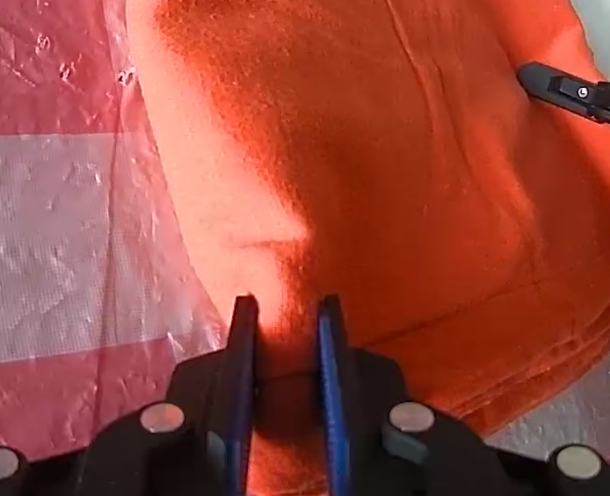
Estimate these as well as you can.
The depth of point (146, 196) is 132 millimetres.
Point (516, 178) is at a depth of 187 millimetres.
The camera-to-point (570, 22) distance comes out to 263 millimetres.
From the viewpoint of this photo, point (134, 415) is 80 millimetres away.
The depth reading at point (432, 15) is 194 millimetres.
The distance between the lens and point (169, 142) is 130 millimetres.
